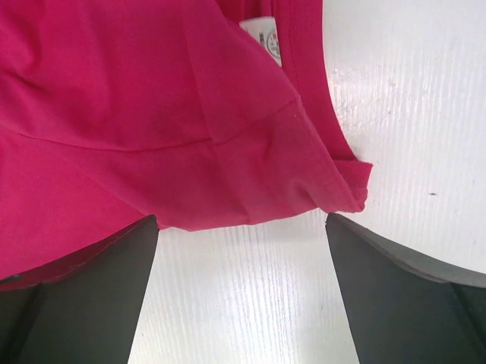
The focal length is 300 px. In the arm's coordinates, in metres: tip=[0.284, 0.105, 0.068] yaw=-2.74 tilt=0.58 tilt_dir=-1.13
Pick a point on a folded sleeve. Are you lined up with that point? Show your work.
Folded sleeve: at (153, 99)
Going straight down, the gripper lands at: (243, 190)
Offset right in the picture ≈ -0.057 m
Offset up in the picture ≈ 0.058 m
Picture right, in the arm's axes = (cos(yaw), sin(yaw)) = (cos(-2.74), sin(-2.74)) = (-0.920, -0.391)
Picture up, in the arm's axes = (-sin(yaw), cos(yaw)) = (0.391, -0.920)
Move = offset right · picture right + offset up · picture up = -0.057 · (-0.920, -0.391) + 0.058 · (0.391, -0.920) = (0.075, -0.031) m
Target = tip + move = (0.284, 0.105) + (0.075, -0.031) = (0.359, 0.074) m
Length of the move = √(0.075² + (-0.031)²) = 0.081 m
Lined up (within 0.02 m)? 0.081 ≥ 0.02, so no
